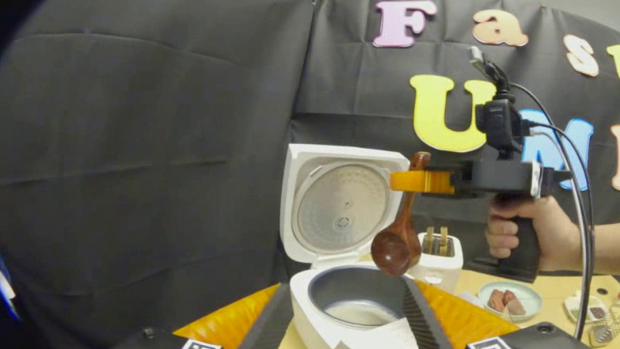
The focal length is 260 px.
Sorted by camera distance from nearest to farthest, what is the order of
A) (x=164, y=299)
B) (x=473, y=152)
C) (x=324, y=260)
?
(x=324, y=260) < (x=164, y=299) < (x=473, y=152)

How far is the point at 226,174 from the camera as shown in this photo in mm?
886

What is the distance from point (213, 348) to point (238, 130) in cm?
91.0

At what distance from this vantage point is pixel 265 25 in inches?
36.21

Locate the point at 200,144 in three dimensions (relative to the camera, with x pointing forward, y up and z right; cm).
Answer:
(79.1, 11.4, -37.1)

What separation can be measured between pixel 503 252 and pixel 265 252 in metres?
0.992

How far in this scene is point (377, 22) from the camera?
100.0 cm

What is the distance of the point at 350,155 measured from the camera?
418mm

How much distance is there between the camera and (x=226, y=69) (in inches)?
32.34

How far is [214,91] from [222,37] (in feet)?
0.808

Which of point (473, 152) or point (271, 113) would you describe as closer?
point (473, 152)

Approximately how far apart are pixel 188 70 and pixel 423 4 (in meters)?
1.100

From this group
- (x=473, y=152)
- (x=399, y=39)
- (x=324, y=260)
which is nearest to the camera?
(x=324, y=260)

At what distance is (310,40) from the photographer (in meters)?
1.159

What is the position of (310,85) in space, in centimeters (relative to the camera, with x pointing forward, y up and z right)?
(114.4, 48.8, -1.0)

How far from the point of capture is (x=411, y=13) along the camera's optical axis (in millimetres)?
912

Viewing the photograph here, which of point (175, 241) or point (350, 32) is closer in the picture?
point (175, 241)

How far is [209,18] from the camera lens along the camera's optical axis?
27.62 inches

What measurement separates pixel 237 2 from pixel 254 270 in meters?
1.275

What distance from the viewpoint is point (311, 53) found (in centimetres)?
115.1

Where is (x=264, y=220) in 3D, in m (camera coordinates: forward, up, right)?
(1.044, -0.220, -0.195)

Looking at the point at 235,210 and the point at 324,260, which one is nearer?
the point at 324,260

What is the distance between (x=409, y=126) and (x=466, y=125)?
0.233m
